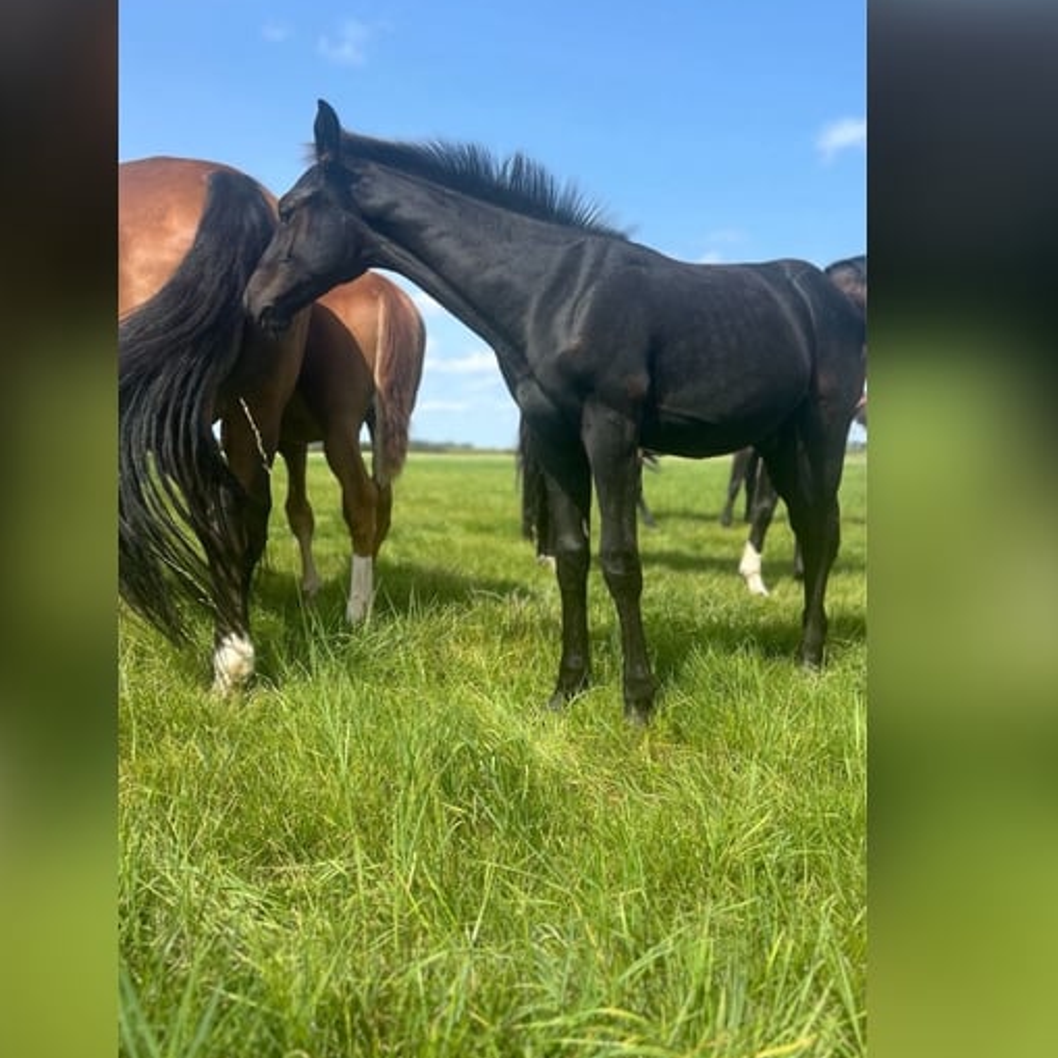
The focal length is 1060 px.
how far away is the brown horse at (x=237, y=391) from the camera in this shot
Measure in feet. It's about 10.7 feet away.
